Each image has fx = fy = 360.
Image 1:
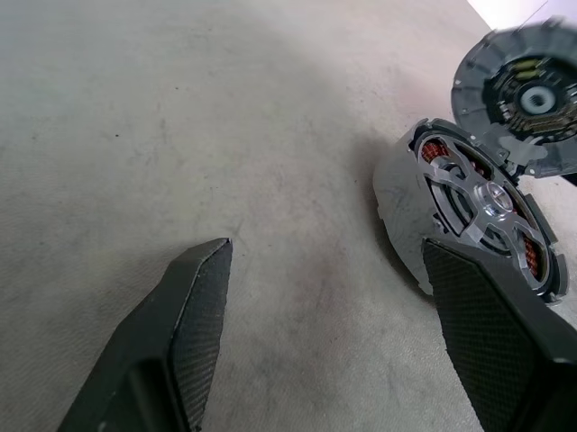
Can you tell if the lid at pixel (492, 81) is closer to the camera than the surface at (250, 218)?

no

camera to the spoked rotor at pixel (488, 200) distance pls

5.6 inches

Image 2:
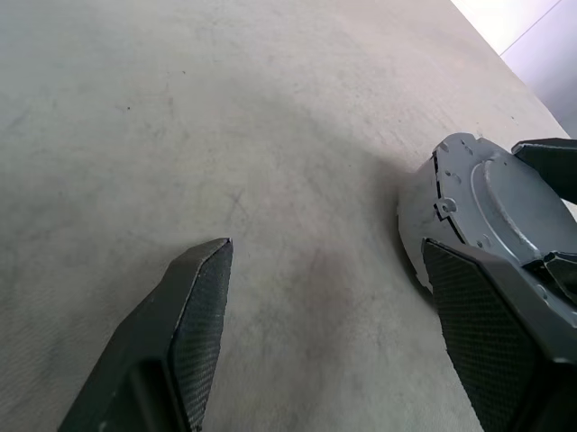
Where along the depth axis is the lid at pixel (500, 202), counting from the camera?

5.2 inches

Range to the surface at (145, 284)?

3.4 inches

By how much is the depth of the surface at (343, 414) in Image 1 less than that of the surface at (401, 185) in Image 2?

3.2 inches

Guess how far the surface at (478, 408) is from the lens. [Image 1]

3.0 inches

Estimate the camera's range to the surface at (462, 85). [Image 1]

6.7 inches

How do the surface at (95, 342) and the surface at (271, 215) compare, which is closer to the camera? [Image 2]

the surface at (95, 342)

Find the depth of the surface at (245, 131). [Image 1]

5.3 inches

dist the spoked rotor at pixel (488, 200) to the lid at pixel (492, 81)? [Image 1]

2.4 inches

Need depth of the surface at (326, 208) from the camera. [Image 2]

5.4 inches

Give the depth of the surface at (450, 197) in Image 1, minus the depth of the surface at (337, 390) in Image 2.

1.4 inches

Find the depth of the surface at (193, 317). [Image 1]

2.7 inches

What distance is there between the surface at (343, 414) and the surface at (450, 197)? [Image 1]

3.3 inches

